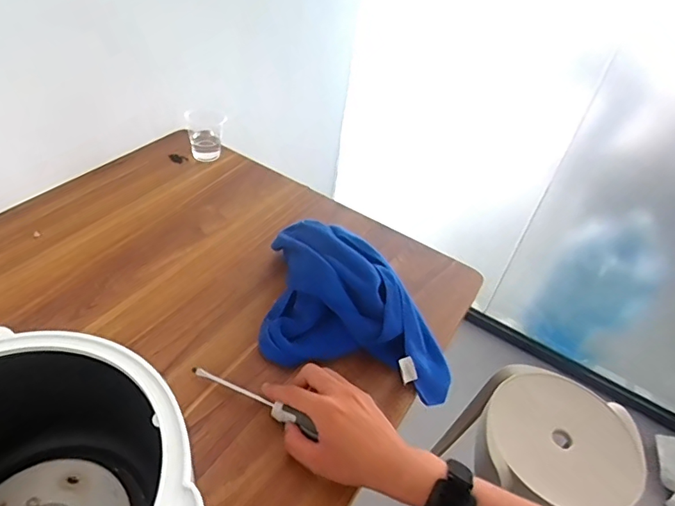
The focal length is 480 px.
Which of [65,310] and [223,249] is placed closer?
[65,310]

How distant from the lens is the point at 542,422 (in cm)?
85.0

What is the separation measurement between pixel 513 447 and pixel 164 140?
2.623ft

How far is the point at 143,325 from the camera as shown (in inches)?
21.55

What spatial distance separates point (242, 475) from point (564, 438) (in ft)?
2.073

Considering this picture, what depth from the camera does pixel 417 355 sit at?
1.790 feet

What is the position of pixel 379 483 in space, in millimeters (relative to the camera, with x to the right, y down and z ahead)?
(36, 200, 422)

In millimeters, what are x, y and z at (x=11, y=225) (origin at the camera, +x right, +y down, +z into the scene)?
(-450, -38, 637)

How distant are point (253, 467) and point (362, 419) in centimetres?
11.2

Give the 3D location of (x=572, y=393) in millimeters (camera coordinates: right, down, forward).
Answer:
(420, 251, 885)

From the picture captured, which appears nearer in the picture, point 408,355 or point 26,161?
point 408,355

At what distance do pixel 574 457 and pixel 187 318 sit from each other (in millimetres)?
674

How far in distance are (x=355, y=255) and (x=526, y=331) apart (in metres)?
1.159

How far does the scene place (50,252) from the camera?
0.601 m

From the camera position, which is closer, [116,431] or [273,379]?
[116,431]

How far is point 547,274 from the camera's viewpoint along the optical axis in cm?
141.9

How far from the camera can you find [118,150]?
2.667ft

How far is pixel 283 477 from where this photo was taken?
17.50 inches

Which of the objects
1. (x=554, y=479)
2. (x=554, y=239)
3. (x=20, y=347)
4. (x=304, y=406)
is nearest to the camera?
(x=20, y=347)

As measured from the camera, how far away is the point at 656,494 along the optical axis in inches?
49.05

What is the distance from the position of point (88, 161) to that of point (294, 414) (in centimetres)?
57.6

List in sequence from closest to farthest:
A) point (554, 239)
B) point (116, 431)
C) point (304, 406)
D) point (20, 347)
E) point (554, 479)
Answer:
point (20, 347)
point (116, 431)
point (304, 406)
point (554, 479)
point (554, 239)

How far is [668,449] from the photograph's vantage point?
1.286 m
